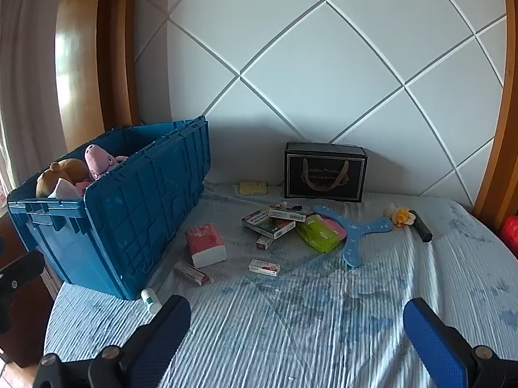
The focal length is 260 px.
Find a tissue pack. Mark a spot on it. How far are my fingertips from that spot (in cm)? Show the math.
Where the fingertips would meet: at (296, 294), depth ≈ 12.9 cm
Tissue pack: at (206, 243), depth ≈ 60.9 cm
Forward = object depth − fingertip depth = 60.9 − 12.9 = 48.0 cm
Right of the fingertips ≈ -21.9 cm
Down from the fingertips ≈ 1.0 cm
Total distance = √(forward² + right² + down²) = √(48.0² + (-21.9)² + 1.0²) = 52.8 cm
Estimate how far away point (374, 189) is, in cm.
99.3
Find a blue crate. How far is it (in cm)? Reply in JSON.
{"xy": [128, 209], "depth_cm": 40.9}
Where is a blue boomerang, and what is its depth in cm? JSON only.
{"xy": [357, 234], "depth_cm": 72.3}
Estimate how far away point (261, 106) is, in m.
0.847
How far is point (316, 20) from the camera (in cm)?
65.6
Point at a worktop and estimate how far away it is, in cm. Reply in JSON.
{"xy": [295, 359], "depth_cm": 41.8}
